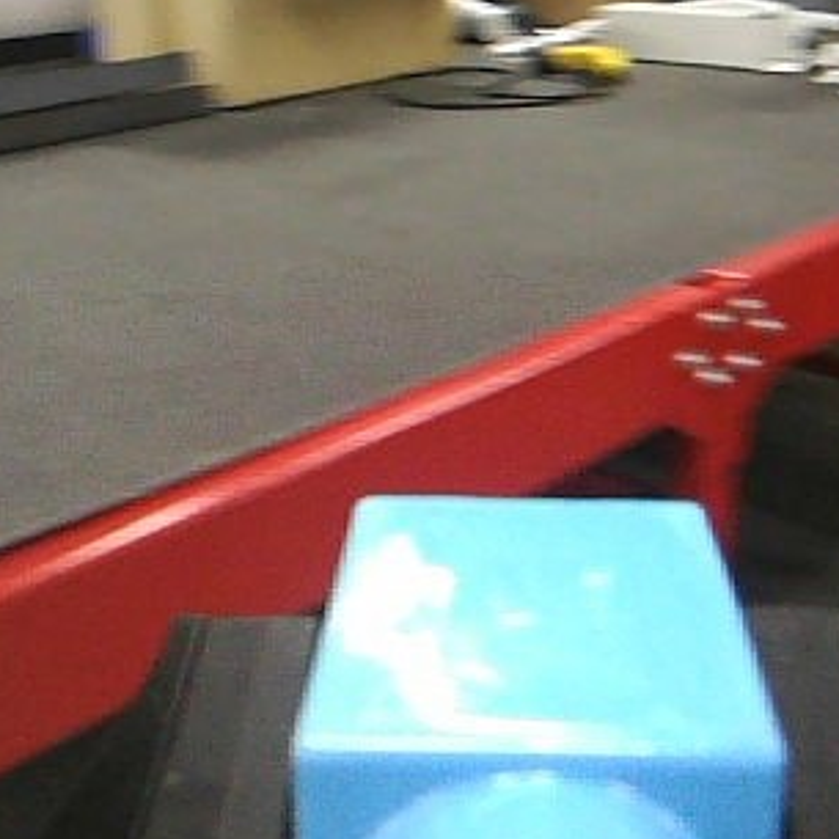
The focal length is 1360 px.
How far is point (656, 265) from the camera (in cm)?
110.9
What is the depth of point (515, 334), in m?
0.975
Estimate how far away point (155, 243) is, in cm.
120.2
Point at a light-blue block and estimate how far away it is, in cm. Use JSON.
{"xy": [540, 757], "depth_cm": 8.7}
